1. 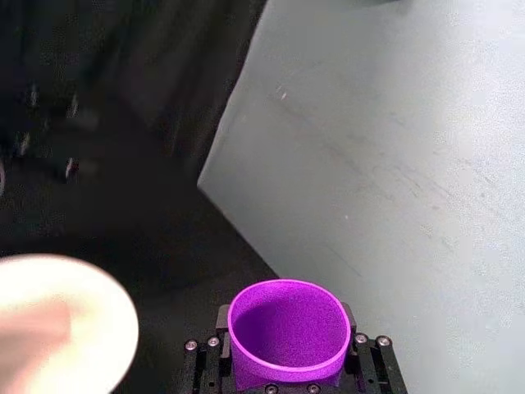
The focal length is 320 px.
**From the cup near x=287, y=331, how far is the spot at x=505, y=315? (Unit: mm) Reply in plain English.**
The cup near x=287, y=331 and the spot at x=505, y=315 are 610 mm apart.

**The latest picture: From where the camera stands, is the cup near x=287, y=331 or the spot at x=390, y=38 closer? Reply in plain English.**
In the comparison between the cup near x=287, y=331 and the spot at x=390, y=38, the closer to the camera is the cup near x=287, y=331.

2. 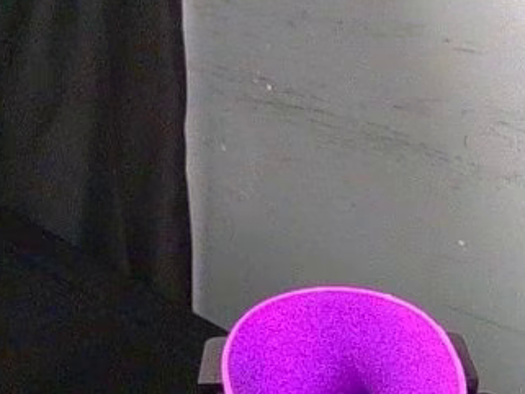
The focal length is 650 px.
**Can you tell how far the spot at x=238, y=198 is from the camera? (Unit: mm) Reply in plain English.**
The depth of the spot at x=238, y=198 is 1026 mm.

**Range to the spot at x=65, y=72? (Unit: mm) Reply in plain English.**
The depth of the spot at x=65, y=72 is 936 mm.

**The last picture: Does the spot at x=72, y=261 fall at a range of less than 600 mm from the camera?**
no

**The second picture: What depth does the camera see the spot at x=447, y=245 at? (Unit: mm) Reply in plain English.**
The picture puts the spot at x=447, y=245 at a depth of 803 mm.

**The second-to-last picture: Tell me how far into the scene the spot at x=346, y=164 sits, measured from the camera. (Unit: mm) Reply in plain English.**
Seen from the camera, the spot at x=346, y=164 lies at a depth of 740 mm.

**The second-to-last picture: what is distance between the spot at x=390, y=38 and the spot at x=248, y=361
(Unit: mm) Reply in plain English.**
Measured point to point, the spot at x=390, y=38 and the spot at x=248, y=361 are 721 mm apart.

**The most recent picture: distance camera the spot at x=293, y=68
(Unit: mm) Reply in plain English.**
Measured from the camera, the spot at x=293, y=68 is 890 mm away.

